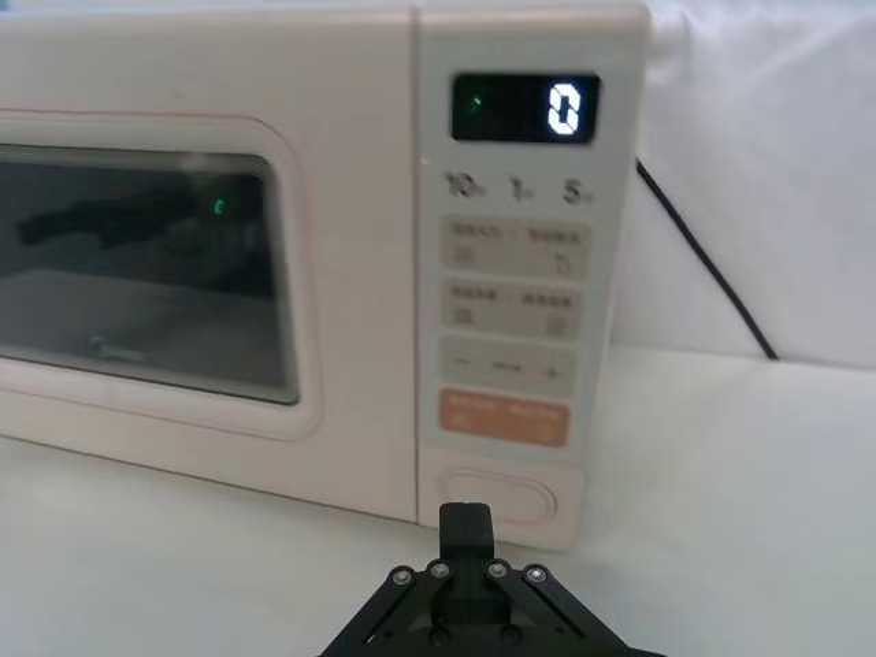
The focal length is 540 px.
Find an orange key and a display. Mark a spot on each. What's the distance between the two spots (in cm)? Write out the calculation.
Orange key: pixel (503, 418), depth: about 24.2 cm
Display: pixel (527, 111), depth: about 18.8 cm
Gap in the image plane: about 11.6 cm
Depth gap = 24.2 - 18.8 = 5.4 cm
Straight-line distance = sqrt(gap in the image plane^2 + depth gap^2) = sqrt(11.6^2 + 5.4^2) = 12.8 cm
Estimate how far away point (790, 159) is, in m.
0.420
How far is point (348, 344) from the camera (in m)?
0.248
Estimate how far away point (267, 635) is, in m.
0.243
